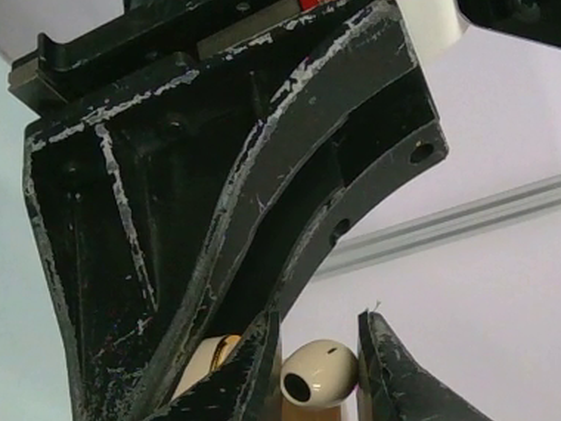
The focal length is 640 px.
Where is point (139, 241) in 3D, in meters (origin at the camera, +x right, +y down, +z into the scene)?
(-0.033, 0.007, 0.151)

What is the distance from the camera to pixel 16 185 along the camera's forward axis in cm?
56.7

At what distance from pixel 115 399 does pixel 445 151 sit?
0.11m

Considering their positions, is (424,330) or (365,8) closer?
(365,8)

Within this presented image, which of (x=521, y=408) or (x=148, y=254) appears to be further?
(x=521, y=408)

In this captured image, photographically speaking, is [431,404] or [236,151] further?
[236,151]

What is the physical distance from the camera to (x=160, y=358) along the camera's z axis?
14.0 cm

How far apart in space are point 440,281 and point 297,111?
0.69 m

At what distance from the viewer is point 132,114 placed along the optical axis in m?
0.15

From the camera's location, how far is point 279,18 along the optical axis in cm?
15.3

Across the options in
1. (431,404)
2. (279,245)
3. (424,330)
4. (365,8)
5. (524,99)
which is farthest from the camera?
(424,330)

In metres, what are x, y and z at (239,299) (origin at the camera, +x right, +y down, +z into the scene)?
(-0.010, 0.022, 0.157)

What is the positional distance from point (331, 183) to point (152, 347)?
6.4cm

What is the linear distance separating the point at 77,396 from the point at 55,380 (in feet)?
1.38

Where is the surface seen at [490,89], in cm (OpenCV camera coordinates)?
(23.0, -13.2, 68.8)

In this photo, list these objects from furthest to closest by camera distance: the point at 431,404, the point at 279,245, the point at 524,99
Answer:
the point at 524,99 > the point at 279,245 > the point at 431,404

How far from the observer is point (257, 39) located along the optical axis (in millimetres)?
149

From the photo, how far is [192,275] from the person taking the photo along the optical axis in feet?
0.48

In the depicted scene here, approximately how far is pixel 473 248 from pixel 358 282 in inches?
6.30

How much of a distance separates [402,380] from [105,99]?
0.10 m

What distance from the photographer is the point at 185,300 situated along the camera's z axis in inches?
5.69

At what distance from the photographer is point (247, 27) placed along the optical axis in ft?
0.51

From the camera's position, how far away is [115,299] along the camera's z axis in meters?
0.15
